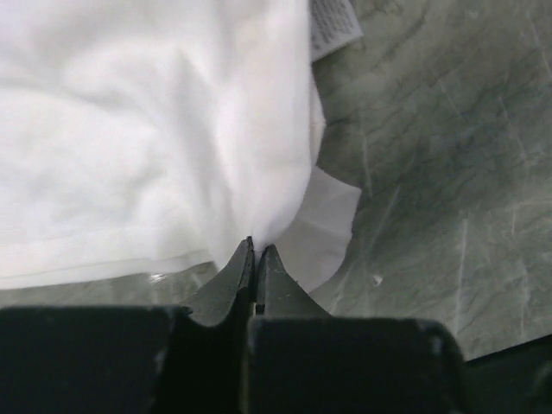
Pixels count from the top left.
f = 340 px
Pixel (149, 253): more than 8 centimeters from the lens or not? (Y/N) Y
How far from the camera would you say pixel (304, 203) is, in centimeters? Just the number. 17.3
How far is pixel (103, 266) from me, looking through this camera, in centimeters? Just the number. 20.0
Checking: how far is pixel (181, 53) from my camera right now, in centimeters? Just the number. 15.2
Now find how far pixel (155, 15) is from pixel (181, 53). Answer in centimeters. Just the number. 1.8
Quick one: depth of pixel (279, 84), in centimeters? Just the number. 15.4
